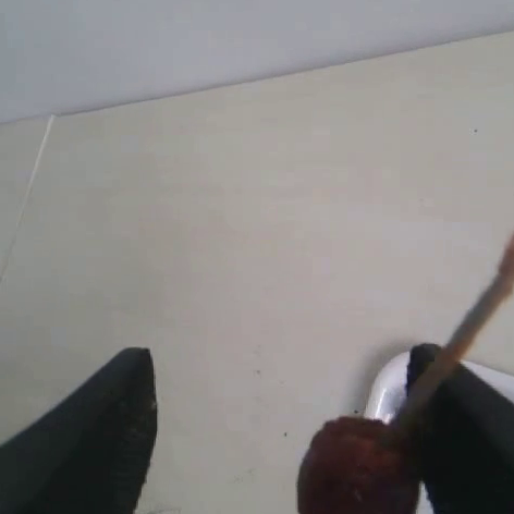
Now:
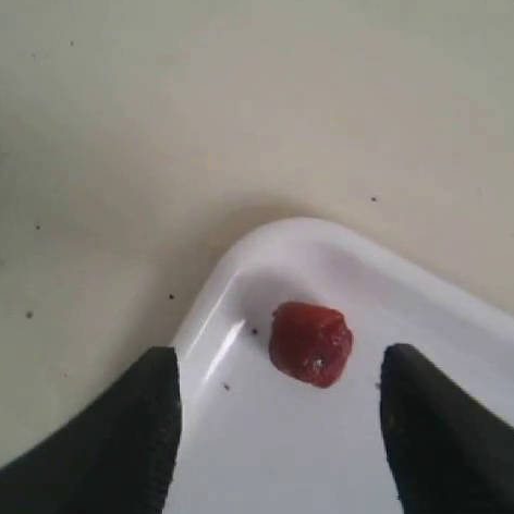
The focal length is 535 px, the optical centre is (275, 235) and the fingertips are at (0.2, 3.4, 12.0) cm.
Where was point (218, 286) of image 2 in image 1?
[375, 399]
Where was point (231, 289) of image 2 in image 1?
[383, 399]
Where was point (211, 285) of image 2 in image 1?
[372, 399]
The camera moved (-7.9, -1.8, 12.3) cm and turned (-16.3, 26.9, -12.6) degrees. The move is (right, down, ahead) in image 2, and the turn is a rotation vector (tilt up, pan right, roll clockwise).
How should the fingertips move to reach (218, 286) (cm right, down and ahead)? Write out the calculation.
Same point in image 1: (375, 399)
Lens distortion: small
Corrected for the turn = (375, 399) rotated by (16.3, -26.9, 12.6) degrees = (98, 233)
Parallax in x = 98 - 218 = -120 px
Pixels from centre = 98 - 275 = -177 px
Depth = (focal length * move right - pixels from centre * move ahead) / parallax = (535 * (-7.9) - (-177) * 12.3) / (-120) = (-4226.5 - (-2177.1)) / (-120) = -2049.4 / (-120) = 17.1 cm
Right of the camera = (x - centre x) * depth / focal length = (218 - 275) * 17.1 / 535 = -1.8 cm
Down from the camera = (y - centre y) * depth / focal length = (286 - 235) * 17.1 / 535 = 1.6 cm
From the fingertips = (right, down, depth) - fingertips = (-1.8, 1.6, 17.1) - (0.2, 3.4, 12.0) = (-2.0, -1.8, 5.1) cm
Would closing now pinch that exact spot? no
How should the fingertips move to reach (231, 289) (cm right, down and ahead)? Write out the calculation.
Same point in image 1: (383, 399)
Lens distortion: small
Corrected for the turn = (383, 399) rotated by (16.3, -26.9, 12.6) degrees = (106, 234)
Parallax in x = 106 - 231 = -125 px
Pixels from centre = 106 - 275 = -169 px
Depth = (focal length * move right - pixels from centre * move ahead) / parallax = (535 * (-7.9) - (-169) * 12.3) / (-125) = (-4226.5 - (-2078.7)) / (-125) = -2147.8 / (-125) = 17.2 cm
Right of the camera = (x - centre x) * depth / focal length = (231 - 275) * 17.2 / 535 = -1.4 cm
Down from the camera = (y - centre y) * depth / focal length = (289 - 235) * 17.2 / 535 = 1.7 cm
From the fingertips = (right, down, depth) - fingertips = (-1.4, 1.7, 17.2) - (0.2, 3.4, 12.0) = (-1.6, -1.7, 5.2) cm
Would closing now pinch that exact spot? no
